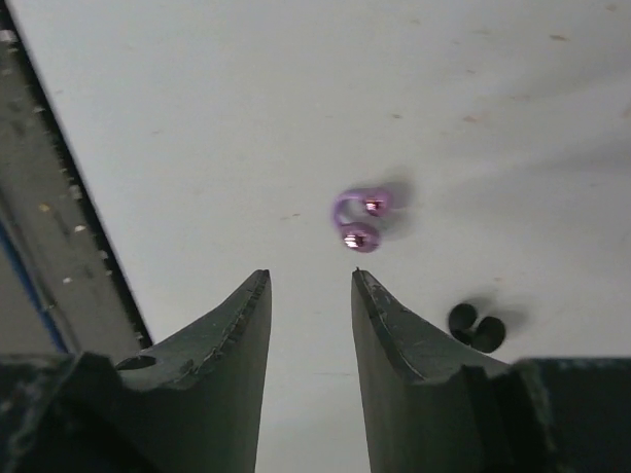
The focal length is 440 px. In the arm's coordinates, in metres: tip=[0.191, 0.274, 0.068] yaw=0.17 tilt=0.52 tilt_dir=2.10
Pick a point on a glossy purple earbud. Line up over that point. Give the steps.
Glossy purple earbud: at (361, 237)
Where the gripper would land: (336, 216)
Offset right in the picture: about 0.013 m
Offset up in the picture: about -0.006 m
Picture right, in the arm's axes = (cos(yaw), sin(yaw)) = (cos(0.17), sin(0.17)) = (0.986, 0.169)
Picture up, in the arm's axes = (-sin(yaw), cos(yaw)) = (-0.169, 0.986)
Move = offset right * picture right + offset up * picture up = 0.013 * (0.986, 0.169) + (-0.006) * (-0.169, 0.986) = (0.014, -0.004) m
Target = tip + move = (0.191, 0.274) + (0.014, -0.004) = (0.205, 0.270) m
Distance to move = sqrt(0.014^2 + (-0.004)^2) = 0.015 m
Lined up to begin with (within 0.02 m)? 0.015 < 0.02, so yes
